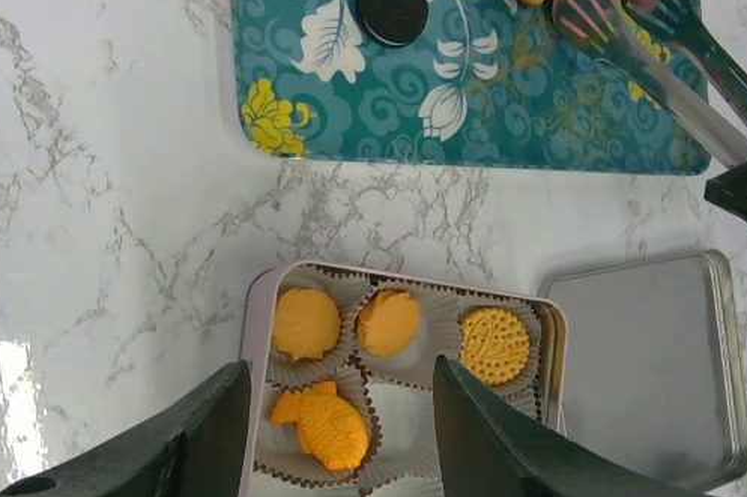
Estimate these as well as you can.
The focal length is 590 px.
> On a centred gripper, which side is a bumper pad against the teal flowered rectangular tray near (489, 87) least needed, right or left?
Left.
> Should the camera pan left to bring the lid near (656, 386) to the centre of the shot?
No.
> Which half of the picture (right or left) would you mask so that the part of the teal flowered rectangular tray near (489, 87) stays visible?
Left.
